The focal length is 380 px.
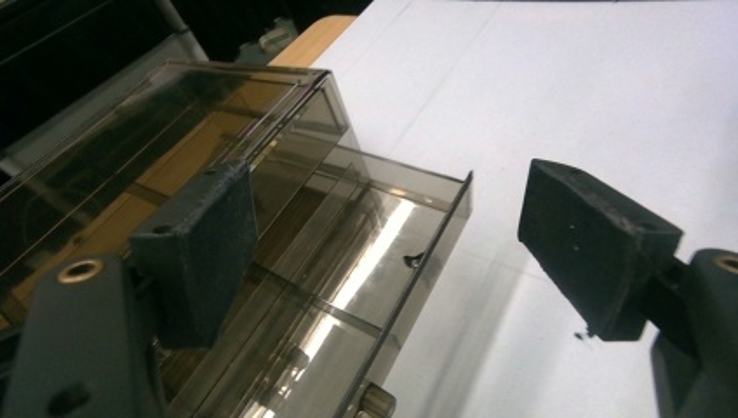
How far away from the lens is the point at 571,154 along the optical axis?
35.0 centimetres

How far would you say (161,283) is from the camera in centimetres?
7.4

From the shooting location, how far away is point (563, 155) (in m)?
0.352

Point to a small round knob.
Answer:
(375, 401)

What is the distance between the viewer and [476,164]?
1.234 feet

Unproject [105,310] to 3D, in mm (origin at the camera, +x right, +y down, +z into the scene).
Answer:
(-42, 16, 59)

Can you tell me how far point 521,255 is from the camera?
1.026 ft

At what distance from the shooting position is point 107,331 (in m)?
0.056

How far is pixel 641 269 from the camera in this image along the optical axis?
7.5 cm

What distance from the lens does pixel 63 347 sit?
5.3 cm
